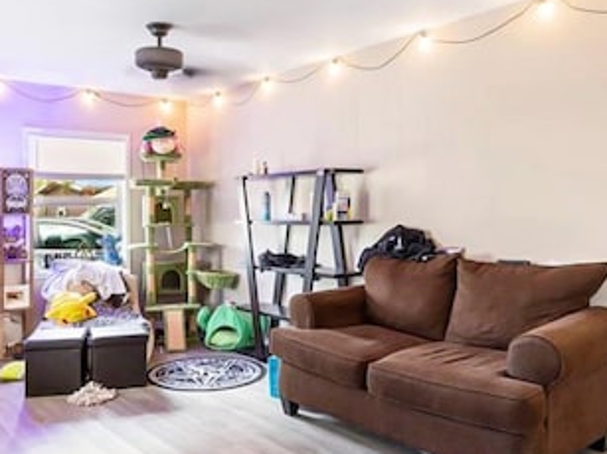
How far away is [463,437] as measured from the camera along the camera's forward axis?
261 centimetres

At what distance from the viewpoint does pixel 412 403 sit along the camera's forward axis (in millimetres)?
2755

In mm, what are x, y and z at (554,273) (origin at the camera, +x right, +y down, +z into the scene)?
(1247, 226, 3050)

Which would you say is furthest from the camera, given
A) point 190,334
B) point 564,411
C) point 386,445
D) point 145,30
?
point 190,334

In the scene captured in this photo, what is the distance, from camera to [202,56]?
4.43m

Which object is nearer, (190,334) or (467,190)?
(467,190)

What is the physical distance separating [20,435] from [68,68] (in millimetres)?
2867

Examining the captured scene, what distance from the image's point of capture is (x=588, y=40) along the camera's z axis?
315 centimetres

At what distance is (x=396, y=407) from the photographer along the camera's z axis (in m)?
2.87

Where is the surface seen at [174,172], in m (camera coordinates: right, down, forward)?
(-1.34, -0.57, 6.03)

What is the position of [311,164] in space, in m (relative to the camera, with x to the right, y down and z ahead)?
(0.05, -0.51, 4.76)

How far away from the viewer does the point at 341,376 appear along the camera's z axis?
3112 mm

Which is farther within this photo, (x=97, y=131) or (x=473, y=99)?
(x=97, y=131)

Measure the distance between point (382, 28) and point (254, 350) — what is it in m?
2.76

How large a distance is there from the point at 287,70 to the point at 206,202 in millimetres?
1733

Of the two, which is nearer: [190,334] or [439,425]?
[439,425]

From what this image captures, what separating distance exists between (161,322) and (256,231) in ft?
4.44

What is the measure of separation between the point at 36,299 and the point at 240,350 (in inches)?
74.2

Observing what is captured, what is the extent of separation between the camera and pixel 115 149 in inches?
223

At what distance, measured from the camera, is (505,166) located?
3.51 metres

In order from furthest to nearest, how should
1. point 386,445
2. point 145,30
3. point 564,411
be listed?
point 145,30, point 386,445, point 564,411

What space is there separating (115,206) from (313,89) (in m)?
2.39

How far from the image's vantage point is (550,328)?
2645mm
